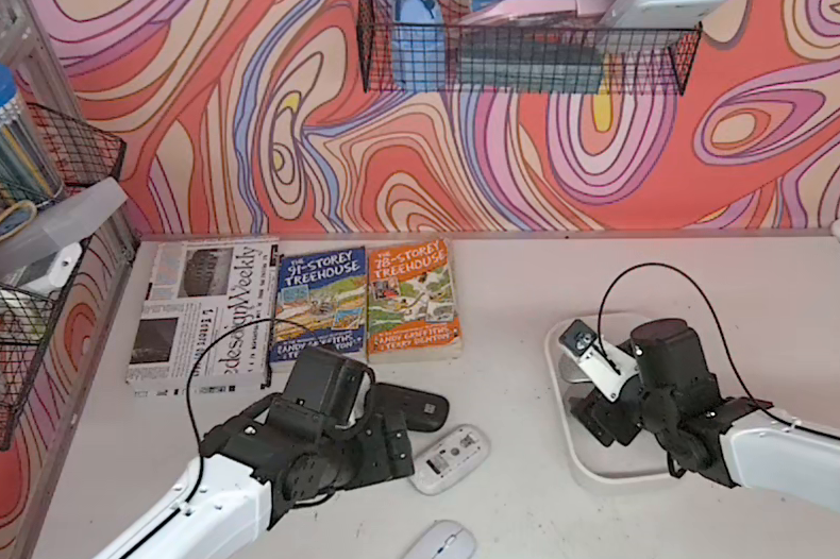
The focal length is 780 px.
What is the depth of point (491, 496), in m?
0.950
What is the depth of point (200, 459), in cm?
56.8
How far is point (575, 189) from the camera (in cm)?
120.4
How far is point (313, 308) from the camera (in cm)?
110.4
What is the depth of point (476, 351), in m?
1.086
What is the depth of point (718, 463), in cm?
68.5
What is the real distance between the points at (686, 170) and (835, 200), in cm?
25.6
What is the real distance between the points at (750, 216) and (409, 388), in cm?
63.0
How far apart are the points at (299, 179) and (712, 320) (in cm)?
68.2
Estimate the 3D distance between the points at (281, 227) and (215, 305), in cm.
20.4
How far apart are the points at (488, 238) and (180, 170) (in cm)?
48.3
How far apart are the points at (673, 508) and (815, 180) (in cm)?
59.0
